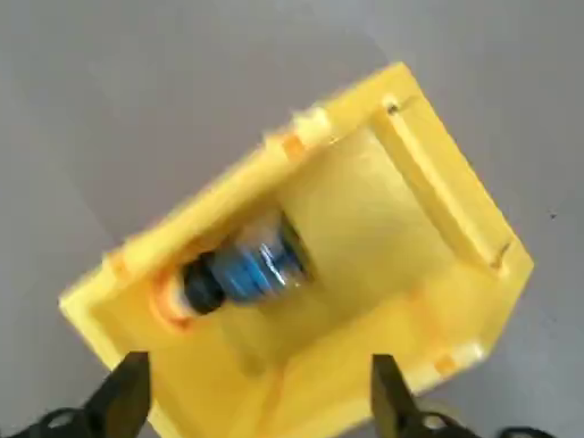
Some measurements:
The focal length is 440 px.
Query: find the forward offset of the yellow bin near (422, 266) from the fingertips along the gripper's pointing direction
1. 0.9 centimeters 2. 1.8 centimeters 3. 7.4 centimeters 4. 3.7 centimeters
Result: 3.
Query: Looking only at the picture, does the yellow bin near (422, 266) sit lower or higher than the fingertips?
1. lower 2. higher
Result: 2.
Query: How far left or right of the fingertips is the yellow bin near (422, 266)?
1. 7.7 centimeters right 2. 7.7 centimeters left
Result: 1.
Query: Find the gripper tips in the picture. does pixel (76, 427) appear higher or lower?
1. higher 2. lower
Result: 2.
